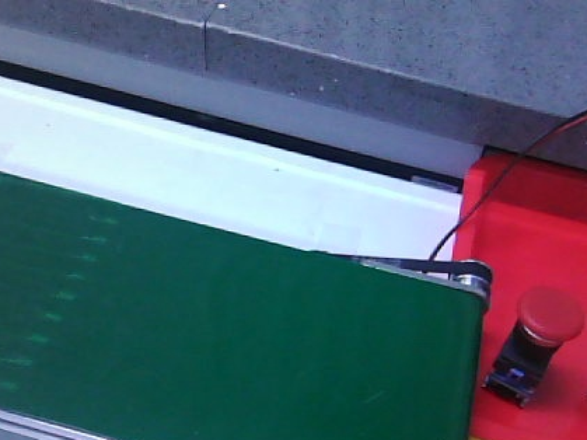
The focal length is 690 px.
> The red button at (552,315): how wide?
3.6 centimetres
